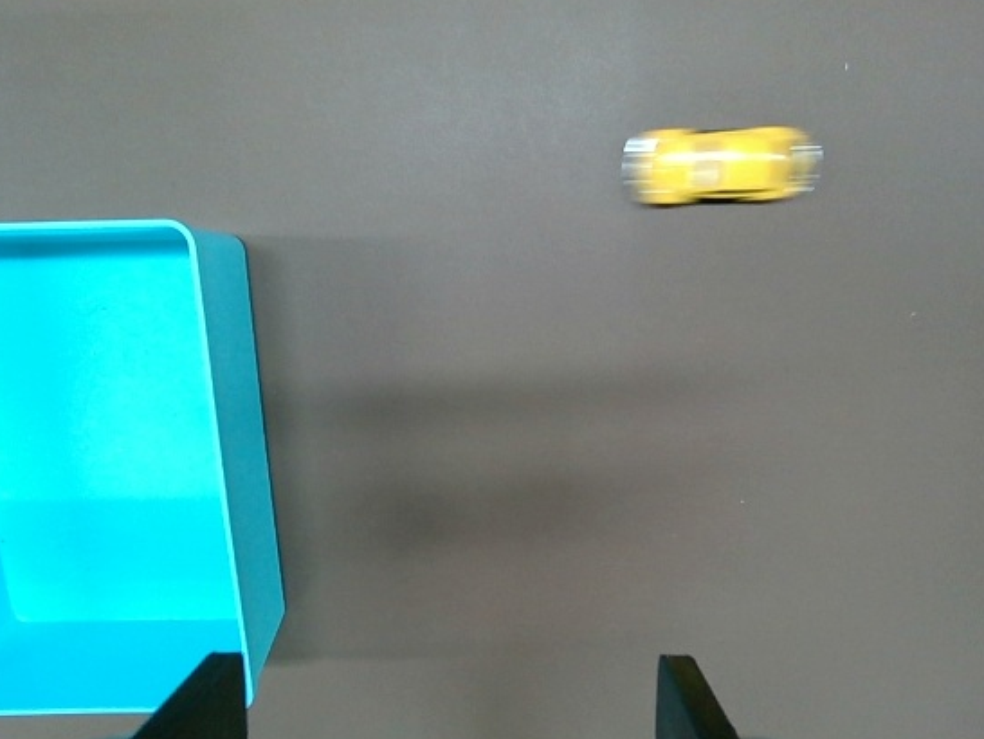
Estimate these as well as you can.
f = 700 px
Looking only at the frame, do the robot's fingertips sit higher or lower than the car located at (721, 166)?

Lower.

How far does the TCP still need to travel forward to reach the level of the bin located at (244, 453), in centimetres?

Roughly 29.7 cm.

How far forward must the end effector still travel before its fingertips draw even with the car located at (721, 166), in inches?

Roughly 12.8 in.

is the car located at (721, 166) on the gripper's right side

Yep.

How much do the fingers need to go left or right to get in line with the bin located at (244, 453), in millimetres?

Left 159 mm.

